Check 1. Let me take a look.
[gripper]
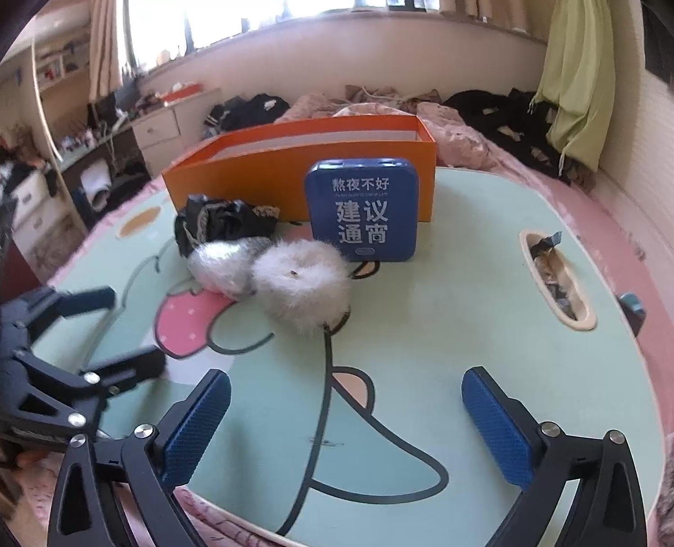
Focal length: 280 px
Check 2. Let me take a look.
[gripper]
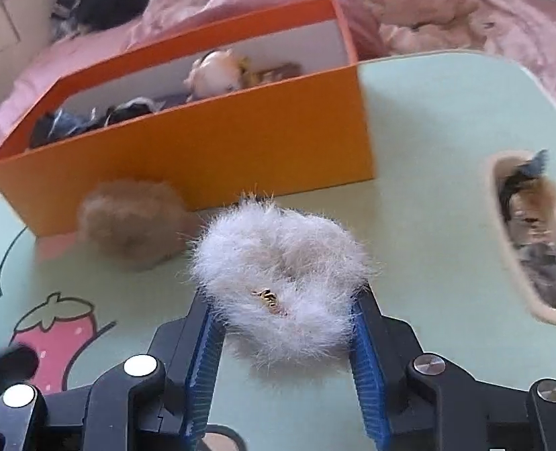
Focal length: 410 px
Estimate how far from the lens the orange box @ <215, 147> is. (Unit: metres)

0.217 m.

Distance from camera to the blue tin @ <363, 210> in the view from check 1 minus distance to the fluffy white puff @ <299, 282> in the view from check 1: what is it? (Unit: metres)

0.029 m.

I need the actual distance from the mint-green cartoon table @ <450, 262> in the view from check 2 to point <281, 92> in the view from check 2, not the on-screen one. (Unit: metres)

0.115 m.

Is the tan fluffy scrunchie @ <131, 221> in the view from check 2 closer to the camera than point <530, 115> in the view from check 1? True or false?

True.

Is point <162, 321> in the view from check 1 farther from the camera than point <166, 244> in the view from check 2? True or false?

False.

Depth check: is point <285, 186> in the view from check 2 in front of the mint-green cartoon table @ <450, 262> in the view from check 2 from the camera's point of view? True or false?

False.

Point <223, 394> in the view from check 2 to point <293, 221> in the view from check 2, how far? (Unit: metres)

0.090 m.

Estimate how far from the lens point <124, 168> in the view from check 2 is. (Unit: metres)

0.231 m.

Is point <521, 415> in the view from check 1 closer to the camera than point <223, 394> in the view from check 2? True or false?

True.

